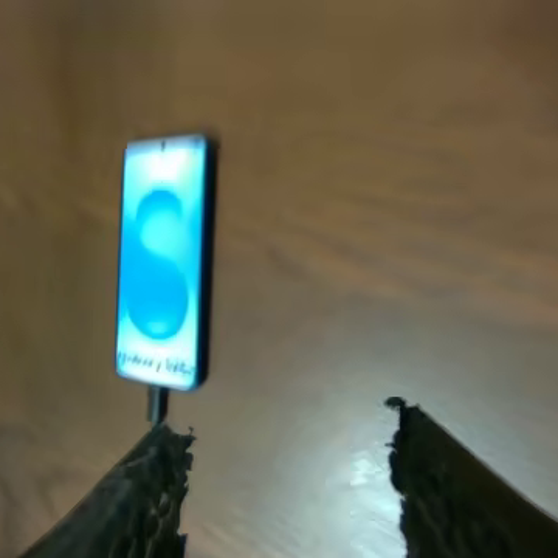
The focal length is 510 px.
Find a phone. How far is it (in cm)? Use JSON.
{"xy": [168, 183], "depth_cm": 32.9}
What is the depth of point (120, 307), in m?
0.351
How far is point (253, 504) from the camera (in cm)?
30.2
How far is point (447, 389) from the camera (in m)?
0.246
